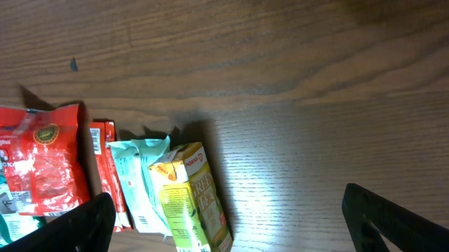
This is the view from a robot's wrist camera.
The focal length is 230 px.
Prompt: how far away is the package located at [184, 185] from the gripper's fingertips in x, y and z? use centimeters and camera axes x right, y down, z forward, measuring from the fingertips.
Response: (-3.4, 2.1, 11.5)

